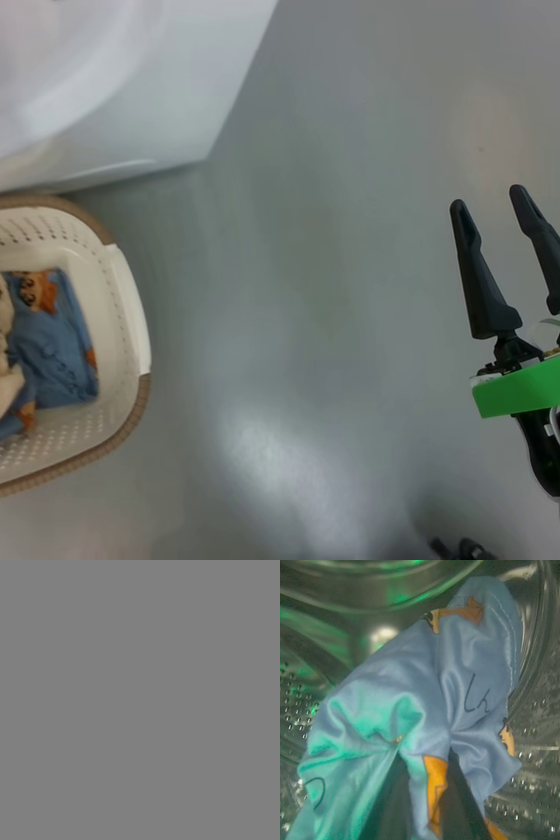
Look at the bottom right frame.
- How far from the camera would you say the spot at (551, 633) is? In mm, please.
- The distance between the lens and the spot at (551, 633) is 291 millimeters.
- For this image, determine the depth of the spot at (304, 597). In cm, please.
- In this image, the depth of the spot at (304, 597) is roughly 24.9 centimeters.
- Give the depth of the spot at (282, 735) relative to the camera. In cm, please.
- In this image, the depth of the spot at (282, 735) is roughly 29.8 centimeters.
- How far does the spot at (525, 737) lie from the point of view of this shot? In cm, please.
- From where the picture was taken, the spot at (525, 737) is about 33.3 centimeters away.
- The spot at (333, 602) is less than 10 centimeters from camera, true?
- No.
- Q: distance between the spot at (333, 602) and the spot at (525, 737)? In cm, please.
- The spot at (333, 602) and the spot at (525, 737) sit about 36.1 centimeters from each other.
